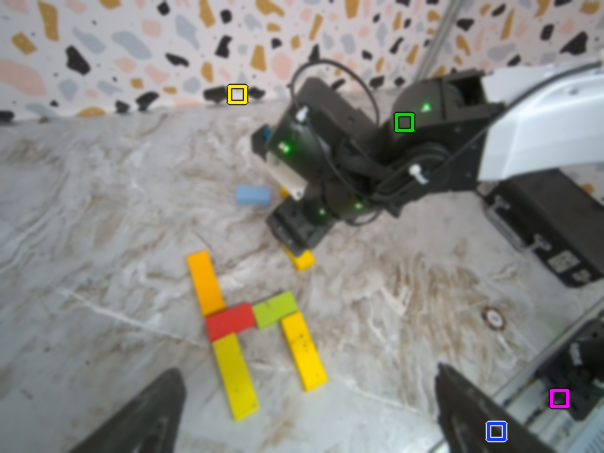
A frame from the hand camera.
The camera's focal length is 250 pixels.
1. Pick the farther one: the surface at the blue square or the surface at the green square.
the surface at the green square
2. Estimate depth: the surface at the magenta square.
13.9 in
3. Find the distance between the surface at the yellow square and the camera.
25.0 in
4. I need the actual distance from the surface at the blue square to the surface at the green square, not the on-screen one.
7.3 in
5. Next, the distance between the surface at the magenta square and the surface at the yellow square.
31.8 in
